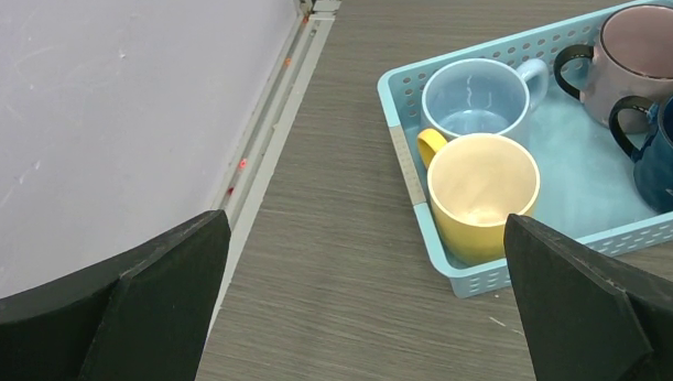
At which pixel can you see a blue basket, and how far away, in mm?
(408, 153), 387 mm

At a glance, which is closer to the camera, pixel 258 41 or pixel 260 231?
pixel 260 231

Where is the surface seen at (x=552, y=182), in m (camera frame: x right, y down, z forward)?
(0.202, -0.008, 0.431)

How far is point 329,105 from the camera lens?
546mm

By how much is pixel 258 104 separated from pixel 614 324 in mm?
583

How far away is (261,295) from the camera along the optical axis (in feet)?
1.48

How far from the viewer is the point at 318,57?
590 millimetres

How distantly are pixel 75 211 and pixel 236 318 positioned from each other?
16.2cm

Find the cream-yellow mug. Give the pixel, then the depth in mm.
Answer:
[481,188], 378 mm

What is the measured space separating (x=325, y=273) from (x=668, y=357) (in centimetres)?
38.7

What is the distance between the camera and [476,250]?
35.4 centimetres

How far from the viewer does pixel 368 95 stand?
1.773ft

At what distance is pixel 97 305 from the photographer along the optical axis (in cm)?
8.4

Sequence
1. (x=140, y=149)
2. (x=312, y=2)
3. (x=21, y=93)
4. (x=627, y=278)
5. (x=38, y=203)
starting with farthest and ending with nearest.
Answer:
(x=312, y=2)
(x=140, y=149)
(x=38, y=203)
(x=21, y=93)
(x=627, y=278)

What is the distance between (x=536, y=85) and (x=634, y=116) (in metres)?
0.09

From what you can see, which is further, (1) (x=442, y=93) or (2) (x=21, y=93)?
(1) (x=442, y=93)

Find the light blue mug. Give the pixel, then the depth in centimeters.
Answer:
(474, 98), 43.4 centimeters

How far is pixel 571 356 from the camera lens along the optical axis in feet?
0.33

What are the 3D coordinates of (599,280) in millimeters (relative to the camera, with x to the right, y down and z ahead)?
(50, 17, 87)

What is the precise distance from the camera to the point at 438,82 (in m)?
0.42
